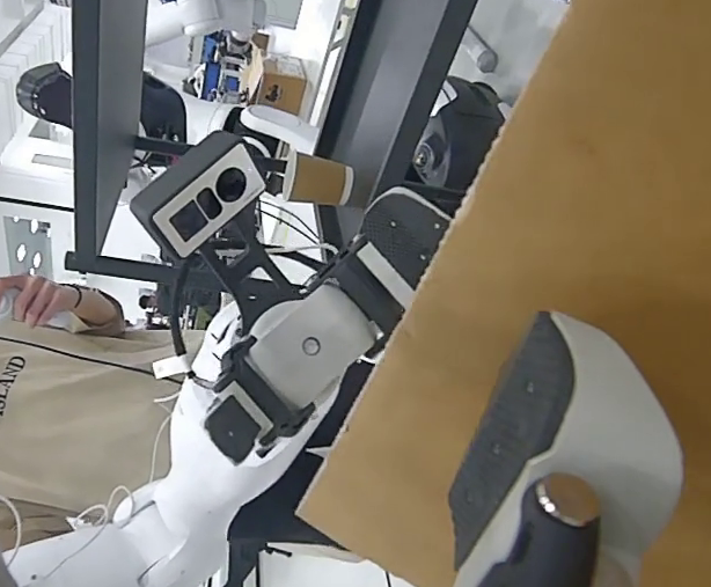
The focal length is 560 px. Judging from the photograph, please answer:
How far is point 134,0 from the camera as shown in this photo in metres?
0.586

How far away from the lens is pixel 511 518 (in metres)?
0.077

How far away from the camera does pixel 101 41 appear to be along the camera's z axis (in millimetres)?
489

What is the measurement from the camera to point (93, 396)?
77.2cm

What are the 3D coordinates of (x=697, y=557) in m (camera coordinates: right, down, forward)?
(0.081, 0.065, 0.145)

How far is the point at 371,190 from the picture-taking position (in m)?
0.660

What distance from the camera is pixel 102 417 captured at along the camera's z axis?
757 millimetres

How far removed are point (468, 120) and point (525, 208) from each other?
54.16 inches

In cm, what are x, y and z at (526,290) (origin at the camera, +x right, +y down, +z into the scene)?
(3.5, 0.1, 12.6)

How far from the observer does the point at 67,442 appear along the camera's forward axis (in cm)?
73.4

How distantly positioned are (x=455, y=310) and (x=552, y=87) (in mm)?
52

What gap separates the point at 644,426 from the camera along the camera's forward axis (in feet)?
0.282

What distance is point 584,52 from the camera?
0.106 m

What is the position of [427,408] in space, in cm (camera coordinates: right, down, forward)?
(1.7, 3.3, 15.1)
